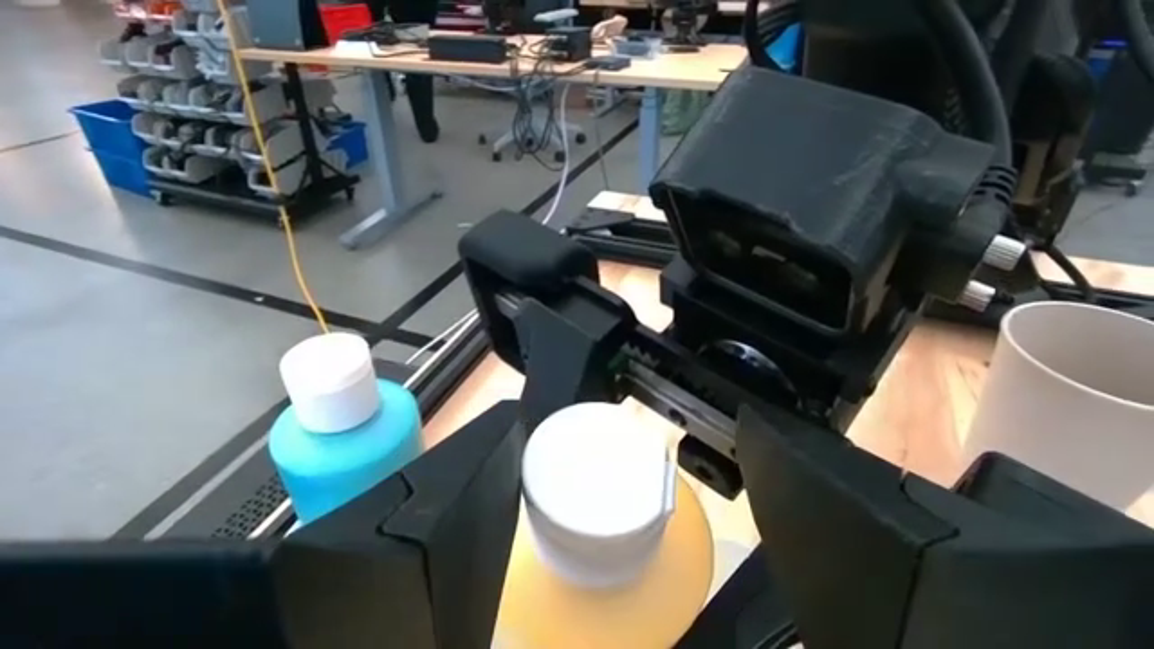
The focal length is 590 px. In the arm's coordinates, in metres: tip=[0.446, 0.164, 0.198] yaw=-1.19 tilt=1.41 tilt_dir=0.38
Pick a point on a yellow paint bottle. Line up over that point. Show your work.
Yellow paint bottle: pixel (595, 543)
Spot straight below the gripper: (635, 431)
Offset right in the image ≈ -0.008 m
Offset up in the image ≈ -0.020 m
Image right, in the arm's axes = (cos(yaw), sin(yaw)) = (cos(-1.19), sin(-1.19)) = (0.372, -0.928)
Image up, in the arm's axes = (-sin(yaw), cos(yaw)) = (0.928, 0.372)
Move = offset right · image right + offset up · image up = -0.008 · (0.372, -0.928) + (-0.020) · (0.928, 0.372) = (-0.022, 0.000) m
New position = tip + move = (0.446, 0.164) + (-0.022, 0.000) = (0.424, 0.164) m
Length of the move = √((-0.022)² + 0.000²) = 0.022 m
Lined up before the move (within 0.02 m)? 0.022 ≥ 0.02, so no
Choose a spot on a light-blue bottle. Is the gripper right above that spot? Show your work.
Light-blue bottle: pixel (345, 433)
Spot straight below the gripper: (635, 431)
Offset right in the image ≈ -0.088 m
Offset up in the image ≈ 0.064 m
Image right, in the arm's axes = (cos(yaw), sin(yaw)) = (cos(-1.19), sin(-1.19)) = (0.372, -0.928)
Image up, in the arm's axes = (-sin(yaw), cos(yaw)) = (0.928, 0.372)
Move = offset right · image right + offset up · image up = -0.088 · (0.372, -0.928) + 0.064 · (0.928, 0.372) = (0.027, 0.105) m
New position = tip + move = (0.446, 0.164) + (0.027, 0.105) = (0.473, 0.269) m
Length of the move = √(0.027² + 0.105²) = 0.108 m
Lined up (within 0.02 m)? 0.108 ≥ 0.02, so no
